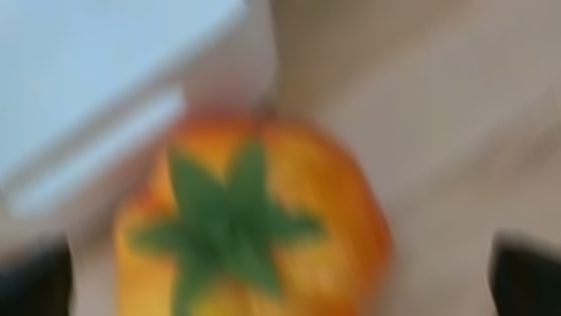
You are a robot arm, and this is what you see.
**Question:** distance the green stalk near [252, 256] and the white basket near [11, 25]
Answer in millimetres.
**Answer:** 166 millimetres

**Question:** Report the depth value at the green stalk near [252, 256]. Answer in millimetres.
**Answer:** 140 millimetres

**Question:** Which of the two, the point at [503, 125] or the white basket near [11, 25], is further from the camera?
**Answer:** the white basket near [11, 25]

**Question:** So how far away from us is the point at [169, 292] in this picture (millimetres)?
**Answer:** 142 millimetres

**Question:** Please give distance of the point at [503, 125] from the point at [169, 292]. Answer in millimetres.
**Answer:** 126 millimetres

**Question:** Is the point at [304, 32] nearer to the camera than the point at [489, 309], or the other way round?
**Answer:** the point at [489, 309]

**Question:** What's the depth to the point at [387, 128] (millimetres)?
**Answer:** 206 millimetres

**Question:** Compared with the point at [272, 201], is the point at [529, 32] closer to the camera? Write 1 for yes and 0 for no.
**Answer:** 0

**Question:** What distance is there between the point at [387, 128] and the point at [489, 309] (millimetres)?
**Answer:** 68 millimetres

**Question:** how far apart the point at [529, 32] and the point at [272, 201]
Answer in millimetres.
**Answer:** 120 millimetres

